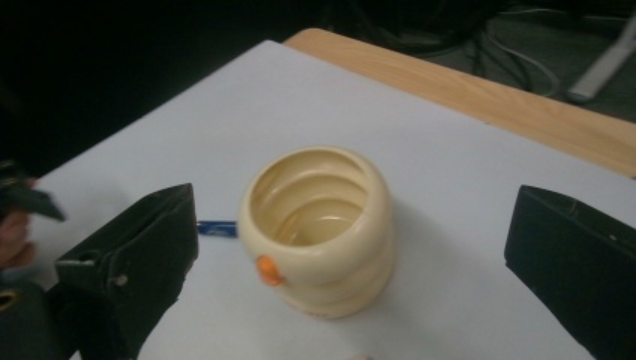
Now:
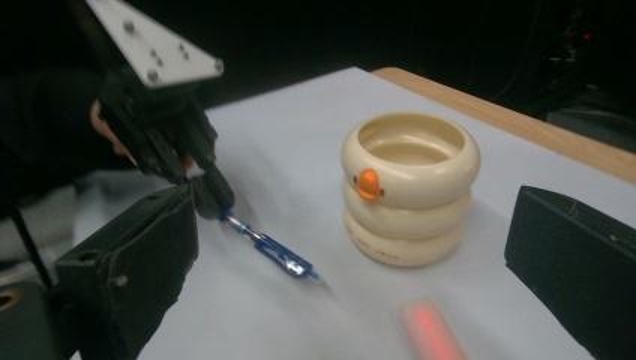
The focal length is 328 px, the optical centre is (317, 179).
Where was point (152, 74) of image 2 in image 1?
out of view
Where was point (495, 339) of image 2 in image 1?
out of view
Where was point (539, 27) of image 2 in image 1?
out of view
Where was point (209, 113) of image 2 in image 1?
[110, 140]
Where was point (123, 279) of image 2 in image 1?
on the gripper
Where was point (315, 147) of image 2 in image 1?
[233, 167]
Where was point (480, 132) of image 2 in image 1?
[407, 109]
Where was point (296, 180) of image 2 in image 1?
[216, 219]
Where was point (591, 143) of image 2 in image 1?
[520, 94]
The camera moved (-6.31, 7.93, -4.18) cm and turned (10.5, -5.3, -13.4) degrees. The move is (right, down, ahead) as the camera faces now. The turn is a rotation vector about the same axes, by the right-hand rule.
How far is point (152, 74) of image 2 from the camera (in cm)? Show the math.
In image 1: out of view, so can't triangulate
Estimated depth ~ 22.4 cm
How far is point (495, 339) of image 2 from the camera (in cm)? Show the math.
In image 1: out of view, so can't triangulate
Estimated depth ~ 21.8 cm
